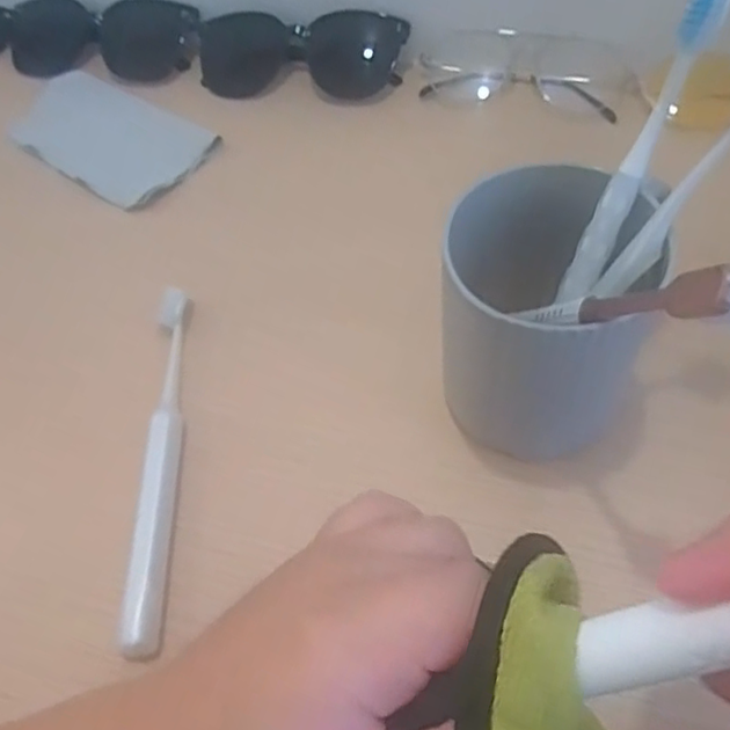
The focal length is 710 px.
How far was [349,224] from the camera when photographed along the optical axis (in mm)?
435

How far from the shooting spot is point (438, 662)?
17.2 cm

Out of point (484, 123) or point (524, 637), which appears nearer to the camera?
point (524, 637)

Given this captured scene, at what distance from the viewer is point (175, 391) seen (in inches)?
13.84

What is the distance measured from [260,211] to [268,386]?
0.386ft

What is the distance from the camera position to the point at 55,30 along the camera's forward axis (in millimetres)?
490

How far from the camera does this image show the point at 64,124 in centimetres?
46.1

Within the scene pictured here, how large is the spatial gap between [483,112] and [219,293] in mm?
201

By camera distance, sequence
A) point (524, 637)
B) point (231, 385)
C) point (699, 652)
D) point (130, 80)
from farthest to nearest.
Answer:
point (130, 80) → point (231, 385) → point (524, 637) → point (699, 652)

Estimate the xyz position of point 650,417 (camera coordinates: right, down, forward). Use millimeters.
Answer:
(129, 24, 323)

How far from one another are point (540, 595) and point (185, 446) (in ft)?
0.694

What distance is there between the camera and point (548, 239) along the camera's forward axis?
0.921 feet

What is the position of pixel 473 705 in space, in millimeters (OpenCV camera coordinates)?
(25, 78, 164)

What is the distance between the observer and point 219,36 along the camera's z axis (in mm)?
467

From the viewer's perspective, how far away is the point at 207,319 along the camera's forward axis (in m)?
0.385

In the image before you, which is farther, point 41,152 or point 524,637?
point 41,152

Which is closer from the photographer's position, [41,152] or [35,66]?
[41,152]

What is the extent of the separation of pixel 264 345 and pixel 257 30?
218mm

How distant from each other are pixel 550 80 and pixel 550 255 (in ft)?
0.700

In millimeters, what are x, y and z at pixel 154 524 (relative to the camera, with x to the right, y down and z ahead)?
(-90, 68, 305)

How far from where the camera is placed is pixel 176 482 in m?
0.323

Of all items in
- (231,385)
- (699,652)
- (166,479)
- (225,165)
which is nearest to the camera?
(699,652)

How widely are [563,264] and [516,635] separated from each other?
16.4 centimetres
